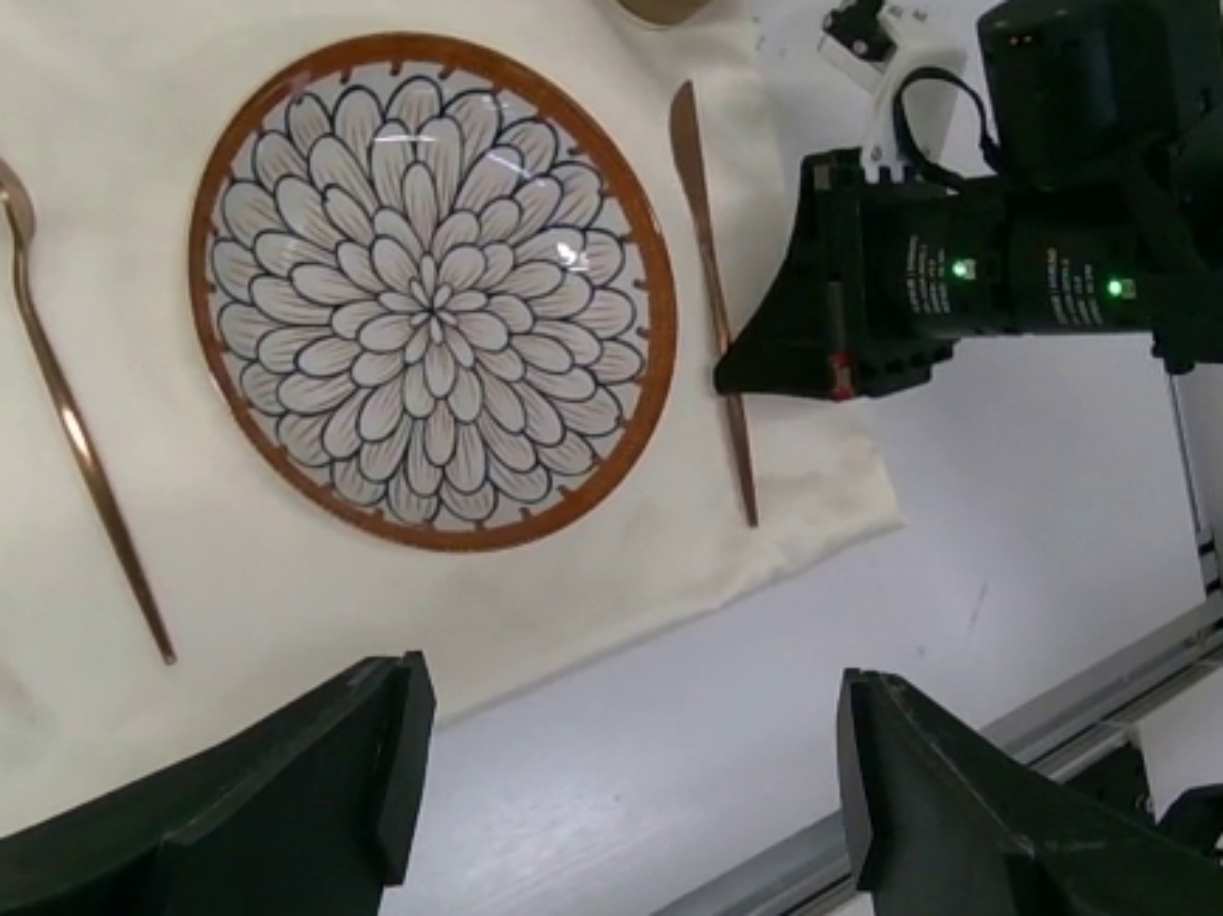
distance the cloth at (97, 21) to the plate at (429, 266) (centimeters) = 14.4
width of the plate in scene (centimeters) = 20.1
